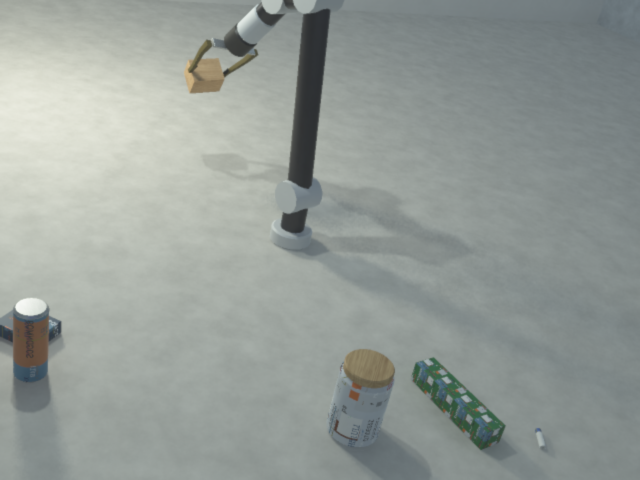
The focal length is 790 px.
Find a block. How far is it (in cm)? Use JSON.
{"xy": [204, 76], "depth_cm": 188.9}
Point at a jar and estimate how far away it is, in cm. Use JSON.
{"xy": [360, 398], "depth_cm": 122.9}
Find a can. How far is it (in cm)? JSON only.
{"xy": [30, 340], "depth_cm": 122.8}
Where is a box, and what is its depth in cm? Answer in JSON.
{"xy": [458, 403], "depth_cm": 136.5}
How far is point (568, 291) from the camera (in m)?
1.859
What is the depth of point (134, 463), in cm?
117.2
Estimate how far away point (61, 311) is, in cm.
144.5
